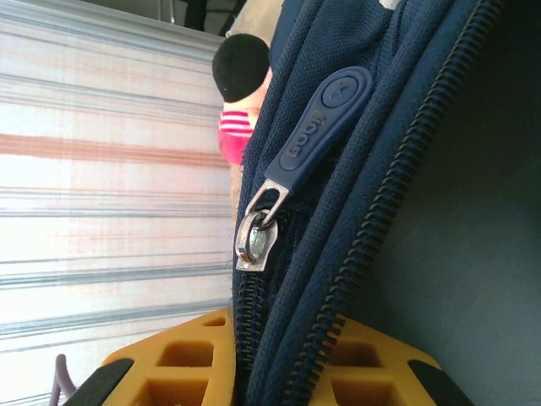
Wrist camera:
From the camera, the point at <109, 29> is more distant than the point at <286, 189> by 55.9 cm.
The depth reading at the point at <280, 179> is 6.8 cm.
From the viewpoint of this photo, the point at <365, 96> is 6.1 cm away.
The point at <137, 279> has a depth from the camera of 60.9 cm.
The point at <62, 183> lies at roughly 57.3 cm from the camera.
